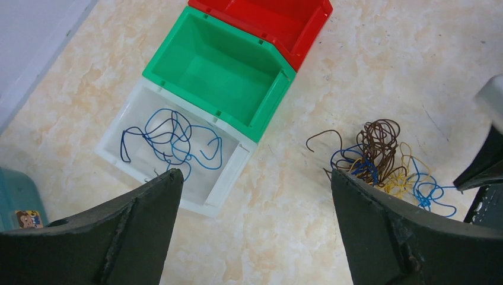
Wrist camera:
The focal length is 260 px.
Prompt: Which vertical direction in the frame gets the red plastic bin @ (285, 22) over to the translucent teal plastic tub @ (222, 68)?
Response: down

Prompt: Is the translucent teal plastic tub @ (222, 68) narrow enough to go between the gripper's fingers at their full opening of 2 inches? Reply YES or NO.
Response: NO

